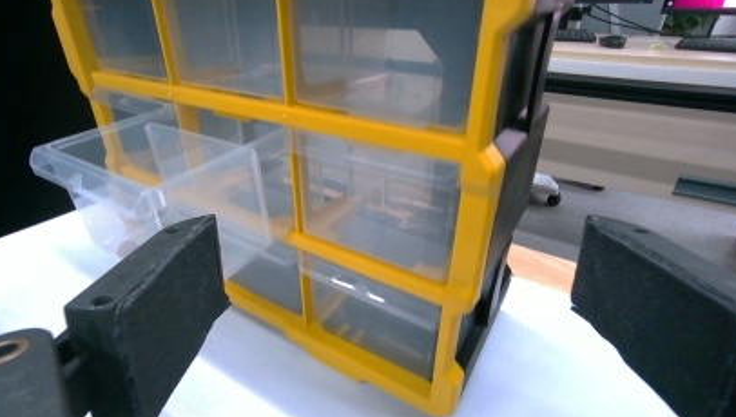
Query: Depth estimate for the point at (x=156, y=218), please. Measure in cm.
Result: roughly 19.5 centimetres
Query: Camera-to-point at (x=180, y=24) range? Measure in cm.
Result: roughly 28.0 centimetres
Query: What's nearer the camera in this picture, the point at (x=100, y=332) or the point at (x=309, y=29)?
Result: the point at (x=100, y=332)
